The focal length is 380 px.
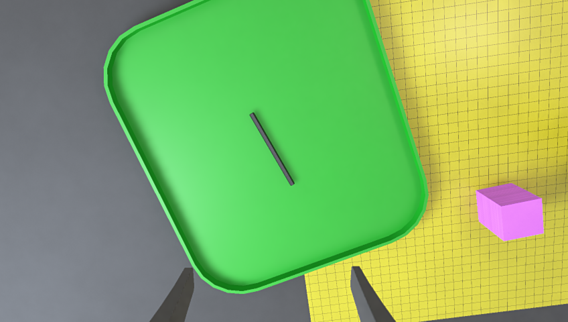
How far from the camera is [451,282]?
0.394 meters

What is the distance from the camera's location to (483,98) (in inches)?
13.70

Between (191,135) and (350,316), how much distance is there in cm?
25.3

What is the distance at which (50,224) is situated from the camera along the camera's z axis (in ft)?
1.242

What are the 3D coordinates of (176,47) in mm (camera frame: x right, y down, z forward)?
(-95, -101, 333)

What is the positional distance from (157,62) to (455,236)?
33.4 cm

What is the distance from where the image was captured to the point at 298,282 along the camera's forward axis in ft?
1.297

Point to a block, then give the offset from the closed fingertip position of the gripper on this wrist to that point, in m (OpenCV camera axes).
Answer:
(510, 211), offset (0.202, -0.004, 0.172)

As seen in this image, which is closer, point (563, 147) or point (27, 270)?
point (563, 147)

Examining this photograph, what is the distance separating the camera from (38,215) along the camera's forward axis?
0.376 meters

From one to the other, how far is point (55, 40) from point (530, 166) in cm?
45.8

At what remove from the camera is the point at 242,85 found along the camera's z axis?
34.1 cm

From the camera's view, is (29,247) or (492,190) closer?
(492,190)

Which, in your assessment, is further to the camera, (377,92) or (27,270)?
(27,270)

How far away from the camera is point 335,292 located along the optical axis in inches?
15.62

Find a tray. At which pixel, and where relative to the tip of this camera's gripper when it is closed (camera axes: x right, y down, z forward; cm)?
(305,112), offset (2.5, -9.3, 19.2)

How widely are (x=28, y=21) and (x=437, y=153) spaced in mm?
392

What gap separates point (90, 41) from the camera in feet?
1.102

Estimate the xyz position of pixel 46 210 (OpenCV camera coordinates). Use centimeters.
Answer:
(-23.7, 5.0, 37.5)
